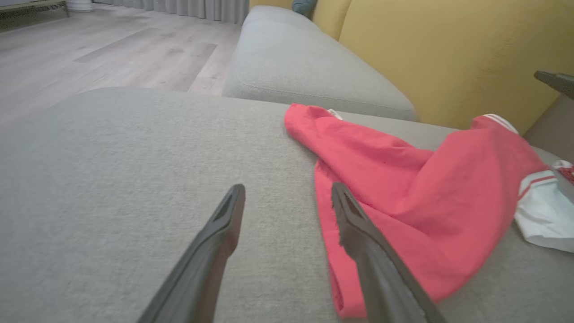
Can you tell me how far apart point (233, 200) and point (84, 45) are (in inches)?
85.88

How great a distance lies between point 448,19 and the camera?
606 millimetres

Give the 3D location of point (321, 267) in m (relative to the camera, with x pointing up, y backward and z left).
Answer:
(-0.071, -0.161, -0.025)

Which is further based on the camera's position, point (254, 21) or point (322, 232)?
point (254, 21)

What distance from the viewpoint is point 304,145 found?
0.870 ft

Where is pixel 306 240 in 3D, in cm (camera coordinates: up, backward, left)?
(-5.5, -17.4, -1.5)

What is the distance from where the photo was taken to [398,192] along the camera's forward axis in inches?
8.58

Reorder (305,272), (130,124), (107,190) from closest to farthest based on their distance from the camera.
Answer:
(305,272) → (107,190) → (130,124)

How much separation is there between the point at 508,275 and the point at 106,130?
1.408 feet

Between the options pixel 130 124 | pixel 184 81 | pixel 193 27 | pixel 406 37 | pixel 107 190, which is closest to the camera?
pixel 107 190

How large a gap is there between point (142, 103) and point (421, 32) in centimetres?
84.8

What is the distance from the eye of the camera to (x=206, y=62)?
1611 millimetres

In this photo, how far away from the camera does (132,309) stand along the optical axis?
0.124 meters

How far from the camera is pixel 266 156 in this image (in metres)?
0.245

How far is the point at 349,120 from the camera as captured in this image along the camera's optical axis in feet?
1.208

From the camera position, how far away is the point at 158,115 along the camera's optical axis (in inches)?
11.11

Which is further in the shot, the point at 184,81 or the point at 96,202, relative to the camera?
the point at 184,81

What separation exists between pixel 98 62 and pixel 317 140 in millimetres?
1702

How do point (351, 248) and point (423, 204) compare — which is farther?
point (423, 204)

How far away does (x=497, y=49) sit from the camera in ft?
1.592

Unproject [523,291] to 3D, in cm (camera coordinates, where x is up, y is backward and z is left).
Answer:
(-10.4, -17.3, -20.3)

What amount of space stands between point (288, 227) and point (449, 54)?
71.8cm

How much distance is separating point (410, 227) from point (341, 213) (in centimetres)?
12.1
